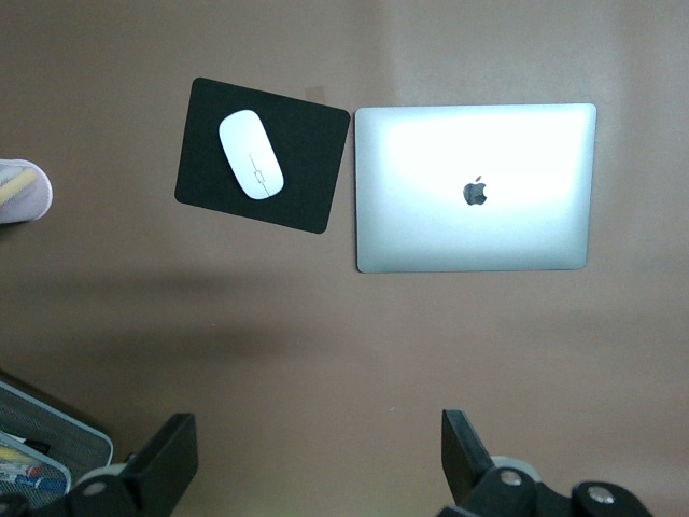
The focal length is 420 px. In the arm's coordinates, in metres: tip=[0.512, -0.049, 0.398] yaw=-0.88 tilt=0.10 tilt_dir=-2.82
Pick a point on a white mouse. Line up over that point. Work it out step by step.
White mouse: at (248, 148)
Going straight down, the gripper lands at: (350, 256)
Gap right in the picture ≈ -0.124 m
Gap up in the picture ≈ 0.140 m
Picture right, in the arm's axes = (cos(yaw), sin(yaw)) = (cos(-0.88), sin(-0.88)) = (0.637, -0.771)
Picture up, in the arm's axes = (-sin(yaw), cos(yaw)) = (0.771, 0.637)
Move = gap right * picture right + gap up * picture up = -0.124 * (0.637, -0.771) + 0.140 * (0.771, 0.637) = (0.029, 0.185) m
Target = tip + move = (0.512, -0.049) + (0.029, 0.185) = (0.541, 0.136) m
Length of the move = sqrt(0.029^2 + 0.185^2) = 0.187 m
Already lined up (within 0.02 m)? 0.187 >= 0.02, so no
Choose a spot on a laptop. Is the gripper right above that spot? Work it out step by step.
Laptop: at (467, 187)
Going straight down, the gripper lands at: (350, 256)
Gap right in the picture ≈ 0.152 m
Gap up in the picture ≈ 0.087 m
Picture right, in the arm's axes = (cos(yaw), sin(yaw)) = (cos(-0.88), sin(-0.88)) = (0.637, -0.771)
Picture up, in the arm's axes = (-sin(yaw), cos(yaw)) = (0.771, 0.637)
Move = gap right * picture right + gap up * picture up = 0.152 * (0.637, -0.771) + 0.087 * (0.771, 0.637) = (0.164, -0.062) m
Target = tip + move = (0.512, -0.049) + (0.164, -0.062) = (0.676, -0.111) m
Length of the move = sqrt(0.164^2 + (-0.062)^2) = 0.175 m
Lined up (within 0.02 m)? 0.175 >= 0.02, so no
